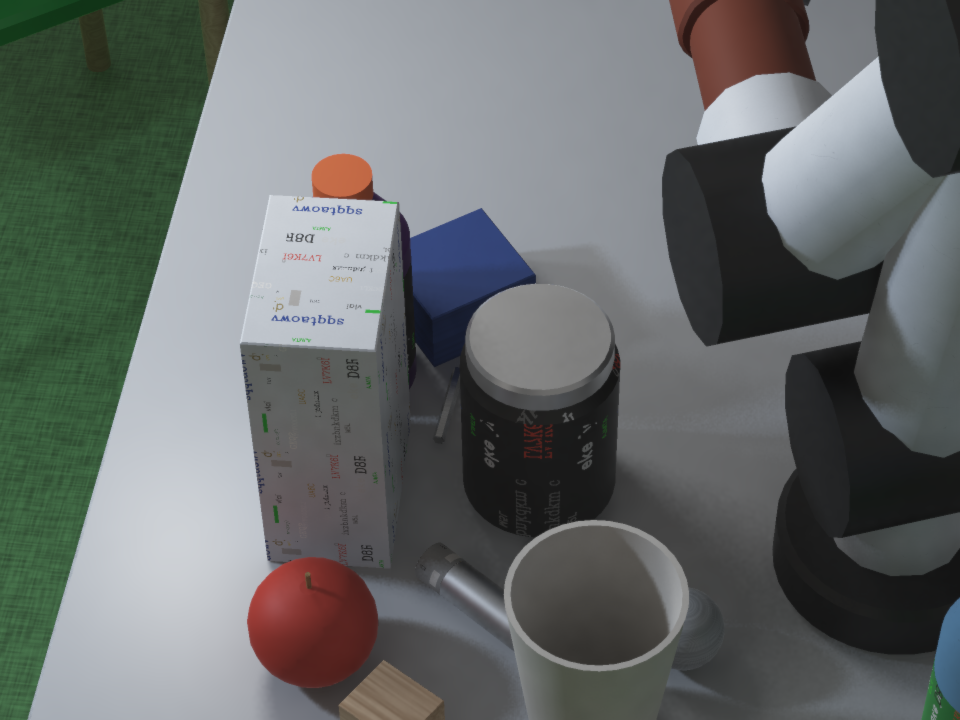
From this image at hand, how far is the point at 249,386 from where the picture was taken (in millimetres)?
1168

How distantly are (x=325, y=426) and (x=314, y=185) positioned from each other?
0.129 metres

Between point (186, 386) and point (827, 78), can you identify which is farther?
point (827, 78)

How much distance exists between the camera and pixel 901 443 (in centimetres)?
113.8

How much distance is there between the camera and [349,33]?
1.530 m

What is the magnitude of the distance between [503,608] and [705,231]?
24.1 cm

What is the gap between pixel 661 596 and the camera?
1.154 metres

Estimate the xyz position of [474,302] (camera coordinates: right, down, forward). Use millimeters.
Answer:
(-3, -30, 1333)

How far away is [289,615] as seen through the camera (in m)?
1.183

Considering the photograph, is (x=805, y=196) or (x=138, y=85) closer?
(x=805, y=196)

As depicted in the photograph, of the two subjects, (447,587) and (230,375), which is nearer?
(447,587)

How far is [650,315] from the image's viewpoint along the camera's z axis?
1.377 metres

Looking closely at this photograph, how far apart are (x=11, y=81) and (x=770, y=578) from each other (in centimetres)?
181.6

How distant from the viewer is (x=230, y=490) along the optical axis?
130.1cm

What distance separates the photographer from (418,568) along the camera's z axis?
4.098 feet

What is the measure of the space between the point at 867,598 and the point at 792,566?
40 mm

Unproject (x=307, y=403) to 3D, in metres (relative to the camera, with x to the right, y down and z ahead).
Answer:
(-0.080, 0.020, 1.174)
